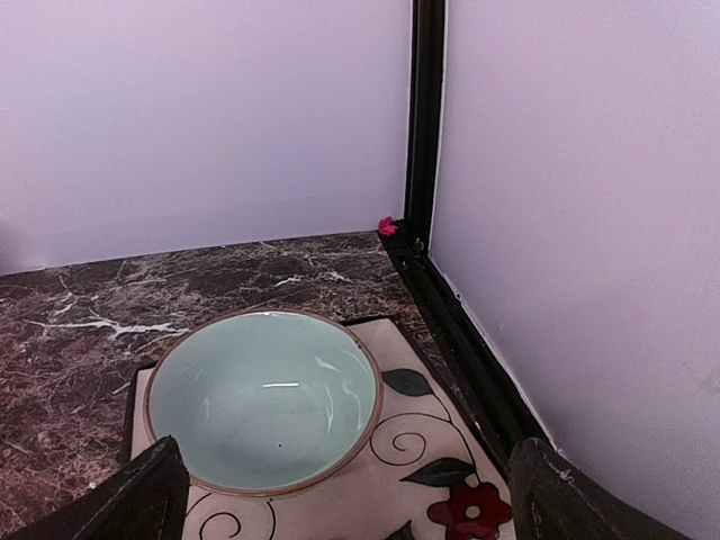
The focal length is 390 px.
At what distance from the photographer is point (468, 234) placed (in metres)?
0.40

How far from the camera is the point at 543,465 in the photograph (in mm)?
78

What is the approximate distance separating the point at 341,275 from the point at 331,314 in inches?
2.52

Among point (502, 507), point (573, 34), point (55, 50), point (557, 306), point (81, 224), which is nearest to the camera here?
point (502, 507)

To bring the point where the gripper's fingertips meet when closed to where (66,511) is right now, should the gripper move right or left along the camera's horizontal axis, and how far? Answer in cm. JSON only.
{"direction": "left", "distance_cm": 5.7}

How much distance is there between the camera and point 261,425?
0.20m

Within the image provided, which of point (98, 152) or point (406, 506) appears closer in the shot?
point (406, 506)

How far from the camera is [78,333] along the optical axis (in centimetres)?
31.0

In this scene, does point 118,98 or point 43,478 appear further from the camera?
point 118,98

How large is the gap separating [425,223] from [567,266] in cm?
26.0

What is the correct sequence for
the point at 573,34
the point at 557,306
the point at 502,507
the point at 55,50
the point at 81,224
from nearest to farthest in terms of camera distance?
the point at 502,507 < the point at 573,34 < the point at 557,306 < the point at 55,50 < the point at 81,224

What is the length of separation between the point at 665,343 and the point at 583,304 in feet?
0.25

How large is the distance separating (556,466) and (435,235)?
0.43 m

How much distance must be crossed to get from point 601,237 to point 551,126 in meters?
0.09

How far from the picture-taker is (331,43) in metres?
0.39

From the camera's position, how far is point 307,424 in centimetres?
20.0

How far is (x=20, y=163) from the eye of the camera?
363mm

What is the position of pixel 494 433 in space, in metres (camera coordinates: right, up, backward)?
(0.103, -0.115, -0.244)

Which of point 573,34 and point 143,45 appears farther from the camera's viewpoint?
point 143,45

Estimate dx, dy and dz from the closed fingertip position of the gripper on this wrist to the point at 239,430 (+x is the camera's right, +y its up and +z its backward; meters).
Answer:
(-0.062, -0.036, -0.102)

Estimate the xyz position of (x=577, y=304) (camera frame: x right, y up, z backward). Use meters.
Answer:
(0.163, -0.024, -0.242)

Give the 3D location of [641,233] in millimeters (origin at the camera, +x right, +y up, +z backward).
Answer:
(172, 22, -181)

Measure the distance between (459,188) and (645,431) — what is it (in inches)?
12.03

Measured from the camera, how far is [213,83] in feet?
1.27

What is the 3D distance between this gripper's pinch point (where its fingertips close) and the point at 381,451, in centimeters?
13.2

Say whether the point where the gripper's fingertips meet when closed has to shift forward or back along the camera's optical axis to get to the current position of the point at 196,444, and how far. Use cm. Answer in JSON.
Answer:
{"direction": "forward", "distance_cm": 7.7}

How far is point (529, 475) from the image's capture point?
0.277 feet
